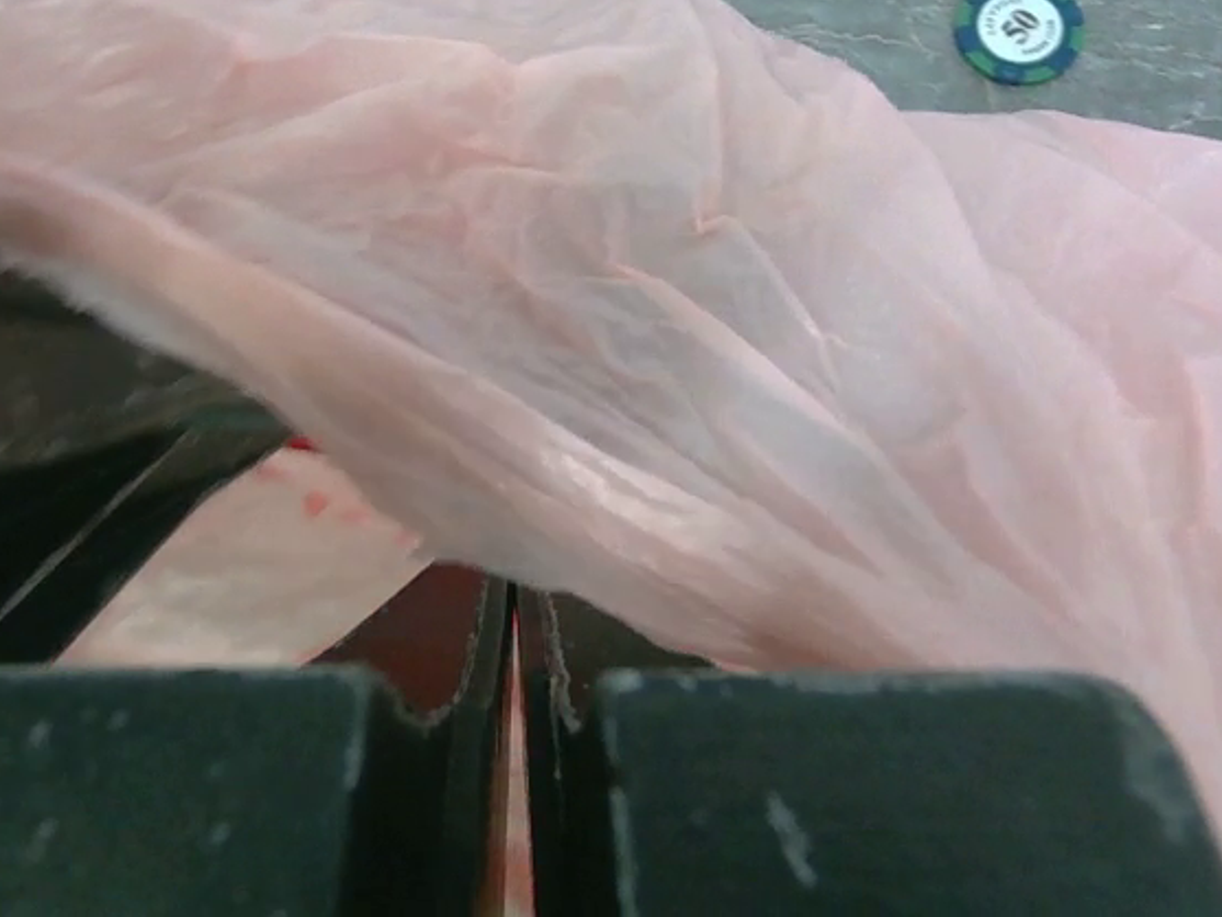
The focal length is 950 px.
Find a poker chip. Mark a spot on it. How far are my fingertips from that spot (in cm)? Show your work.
Where the fingertips would meet: at (516, 503), depth ≈ 14.9 cm
Poker chip: at (1016, 16), depth ≈ 30.6 cm
Ahead = object depth − fingertip depth = 30.6 − 14.9 = 15.7 cm
Right of the fingertips ≈ 16.2 cm
Down from the fingertips ≈ -14.0 cm
Total distance = √(ahead² + right² + down²) = √(15.7² + 16.2² + (-14.0)²) = 26.6 cm
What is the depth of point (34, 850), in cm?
3.0
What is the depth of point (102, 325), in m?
0.112
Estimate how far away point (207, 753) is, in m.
0.032
